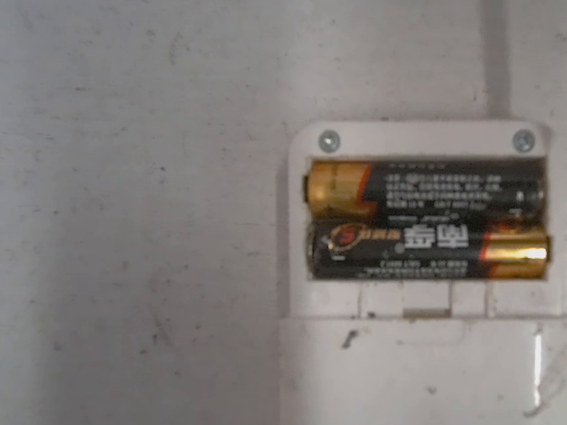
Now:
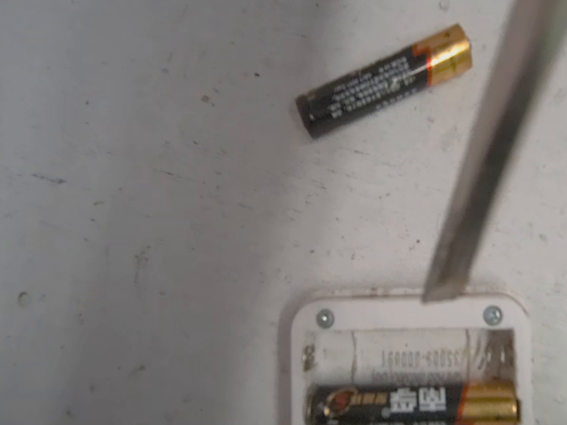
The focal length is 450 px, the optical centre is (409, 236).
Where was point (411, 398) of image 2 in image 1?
moved
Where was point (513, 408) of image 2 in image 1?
moved
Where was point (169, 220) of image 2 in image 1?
out of view
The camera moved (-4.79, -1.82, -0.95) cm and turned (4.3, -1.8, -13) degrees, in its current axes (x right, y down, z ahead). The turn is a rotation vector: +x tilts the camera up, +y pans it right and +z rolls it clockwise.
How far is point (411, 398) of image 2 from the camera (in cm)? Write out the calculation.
In image 1: it moved, so can't triangulate
Depth ≈ 10.1 cm
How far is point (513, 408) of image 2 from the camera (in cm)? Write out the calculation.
In image 1: it moved, so can't triangulate
Depth ≈ 9.9 cm
